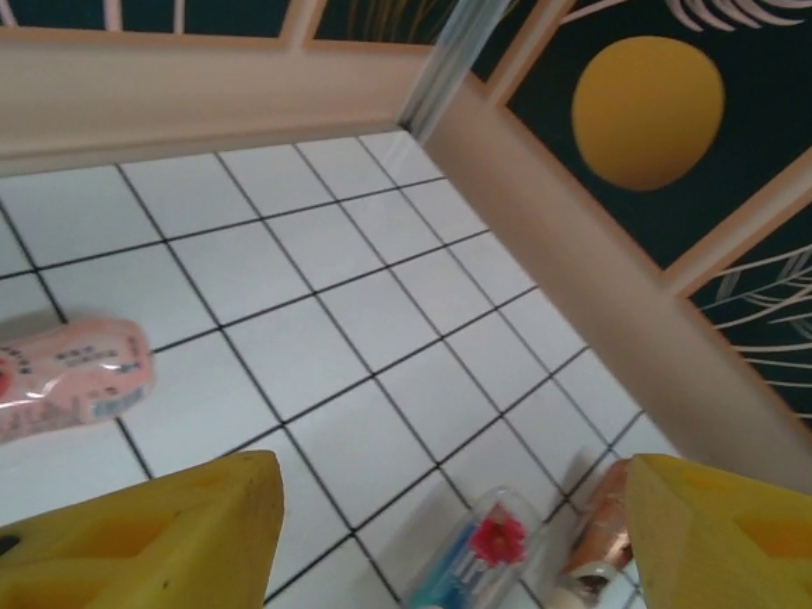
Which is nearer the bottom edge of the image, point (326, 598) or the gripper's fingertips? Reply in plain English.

Point (326, 598) is nearer the bottom of the image than the gripper's fingertips.

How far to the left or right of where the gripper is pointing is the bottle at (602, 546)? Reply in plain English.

With respect to the gripper tips, the lateral displacement of the bottle at (602, 546) is 5.2 inches to the right.

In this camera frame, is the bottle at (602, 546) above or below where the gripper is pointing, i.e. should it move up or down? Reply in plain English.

Aiming the end effector at the bottle at (602, 546) requires, in the camera image, a move down.

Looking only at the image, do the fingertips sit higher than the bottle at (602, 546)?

Yes.

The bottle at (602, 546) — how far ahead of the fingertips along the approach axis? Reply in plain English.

Counting only the direction the gripper points, the bottle at (602, 546) is ahead of the jaw tips by 9.8 inches.

